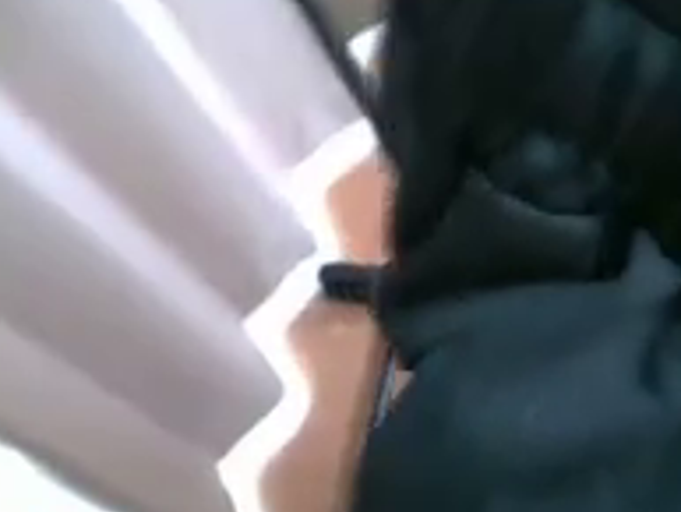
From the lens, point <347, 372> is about 4.5 feet away.
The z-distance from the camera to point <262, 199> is 4.2 feet.
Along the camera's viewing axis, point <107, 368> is 3.5 feet out.
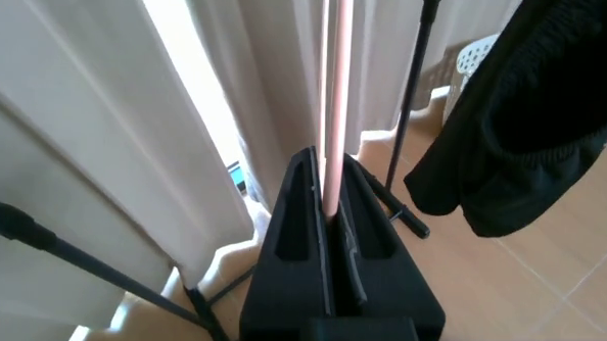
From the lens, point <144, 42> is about 1.9 feet away.
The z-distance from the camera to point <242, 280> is 3.7 feet.
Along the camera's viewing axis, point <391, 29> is 2.9 feet out.
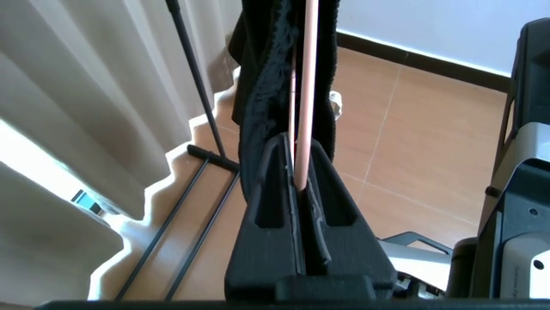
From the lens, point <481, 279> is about 0.9 feet away.
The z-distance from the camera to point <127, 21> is 2.5 feet.
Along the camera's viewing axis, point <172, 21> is 2.8 feet out.
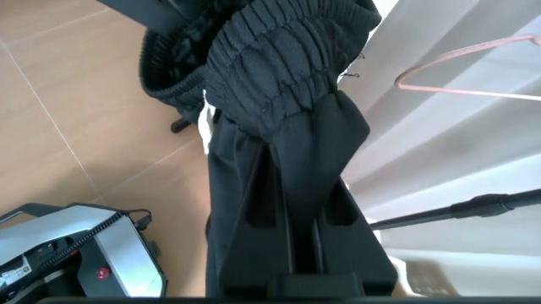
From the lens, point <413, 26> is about 2.0 feet away.
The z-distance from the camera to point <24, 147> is 3.4 feet.
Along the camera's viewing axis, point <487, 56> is 1.7 feet out.
